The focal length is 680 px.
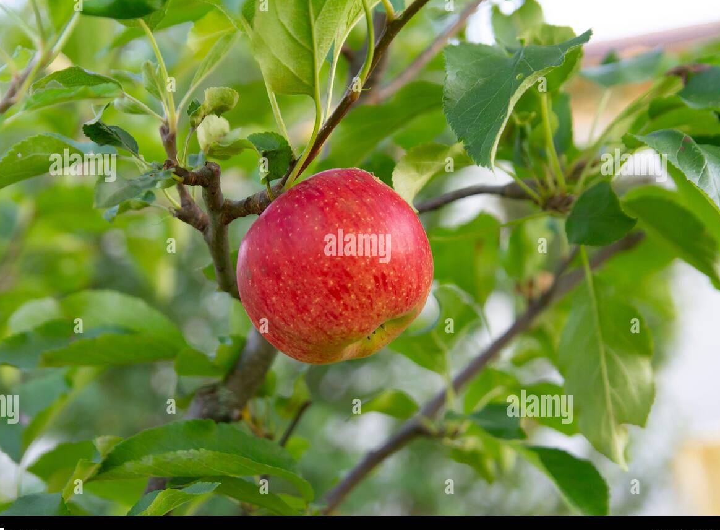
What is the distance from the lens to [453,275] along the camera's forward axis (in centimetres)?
66

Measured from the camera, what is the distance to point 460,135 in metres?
0.31

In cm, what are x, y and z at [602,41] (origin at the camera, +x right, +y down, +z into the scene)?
(77, -71, 218)

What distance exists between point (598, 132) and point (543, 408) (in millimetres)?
1642

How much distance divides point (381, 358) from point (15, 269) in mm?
1525

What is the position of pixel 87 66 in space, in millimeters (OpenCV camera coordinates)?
(-248, -180, 623)

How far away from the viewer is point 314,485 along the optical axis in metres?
1.99

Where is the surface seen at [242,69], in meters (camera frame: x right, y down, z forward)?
(-0.42, -0.69, 2.42)

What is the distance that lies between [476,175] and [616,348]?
1555mm

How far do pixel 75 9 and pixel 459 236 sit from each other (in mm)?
276

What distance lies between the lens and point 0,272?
0.87 meters

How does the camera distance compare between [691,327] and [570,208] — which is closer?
[570,208]

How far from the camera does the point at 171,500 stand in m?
0.34

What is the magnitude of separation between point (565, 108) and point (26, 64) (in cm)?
37

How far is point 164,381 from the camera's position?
7.50 ft

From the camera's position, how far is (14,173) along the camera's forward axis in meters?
0.35

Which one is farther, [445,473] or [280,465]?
[445,473]

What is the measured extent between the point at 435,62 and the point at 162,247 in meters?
0.46

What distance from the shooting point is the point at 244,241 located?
34cm

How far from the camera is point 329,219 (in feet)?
1.04

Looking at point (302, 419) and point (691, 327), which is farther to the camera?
point (691, 327)

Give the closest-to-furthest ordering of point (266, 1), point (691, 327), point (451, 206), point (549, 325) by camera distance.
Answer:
point (266, 1), point (549, 325), point (451, 206), point (691, 327)

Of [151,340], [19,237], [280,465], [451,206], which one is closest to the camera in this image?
[280,465]
